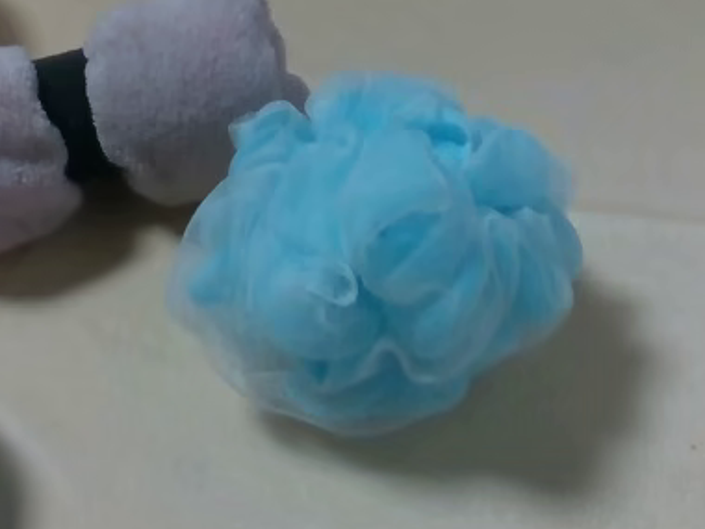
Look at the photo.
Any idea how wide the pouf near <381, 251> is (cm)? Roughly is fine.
13 centimeters.
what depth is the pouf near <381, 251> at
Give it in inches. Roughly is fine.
14 inches.
